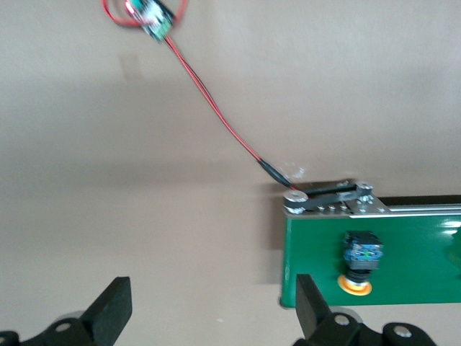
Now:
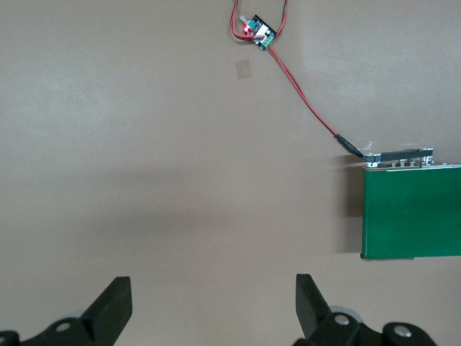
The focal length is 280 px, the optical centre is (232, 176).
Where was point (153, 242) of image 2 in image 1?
[43, 274]
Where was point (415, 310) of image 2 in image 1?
hidden
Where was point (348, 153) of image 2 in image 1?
[273, 182]
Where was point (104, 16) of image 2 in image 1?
out of view
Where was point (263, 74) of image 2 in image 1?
[161, 77]
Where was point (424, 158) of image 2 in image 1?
[360, 198]
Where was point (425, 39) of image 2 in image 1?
[380, 39]
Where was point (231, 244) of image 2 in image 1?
[138, 275]
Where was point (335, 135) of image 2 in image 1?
[258, 160]
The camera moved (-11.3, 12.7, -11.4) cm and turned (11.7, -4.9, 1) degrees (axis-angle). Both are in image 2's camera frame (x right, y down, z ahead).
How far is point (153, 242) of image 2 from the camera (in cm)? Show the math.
Same point in image 1: (43, 274)
Lens distortion: small
Without the rotation = (43, 274) rotated by (-11.7, 4.9, -1) degrees = (62, 340)
Disparity in y = 340 - 242 = 98 px
Pixels from centre = 340 - 176 = 164 px
Depth = (focal length · move down - pixels from centre · move ahead) / disparity = (280 · 12.7 - 164 · (-11.4)) / 98 = (3556 - (-1869.6)) / 98 = 5425.6 / 98 = 55.4 cm
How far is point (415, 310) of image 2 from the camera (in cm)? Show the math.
Same point in image 1: hidden, so can't triangulate
Estimated depth ≈ 55.3 cm
